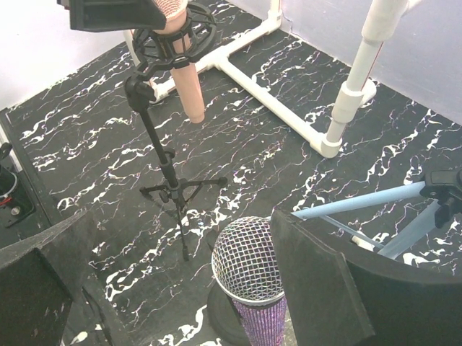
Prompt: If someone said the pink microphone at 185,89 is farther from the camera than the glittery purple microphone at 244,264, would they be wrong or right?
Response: right

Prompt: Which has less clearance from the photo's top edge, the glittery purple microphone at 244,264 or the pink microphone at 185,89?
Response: the pink microphone

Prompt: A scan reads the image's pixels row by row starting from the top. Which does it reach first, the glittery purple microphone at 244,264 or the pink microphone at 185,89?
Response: the pink microphone

